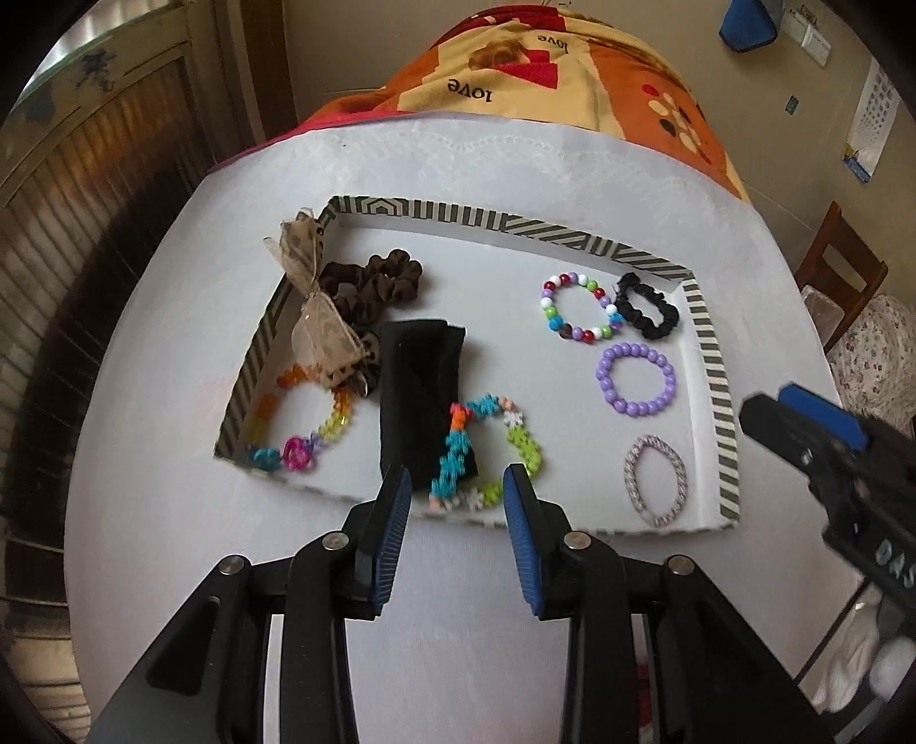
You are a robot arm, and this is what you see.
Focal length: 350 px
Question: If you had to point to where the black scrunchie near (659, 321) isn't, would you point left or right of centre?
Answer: left

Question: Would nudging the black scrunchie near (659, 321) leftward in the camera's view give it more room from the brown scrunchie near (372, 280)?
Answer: no

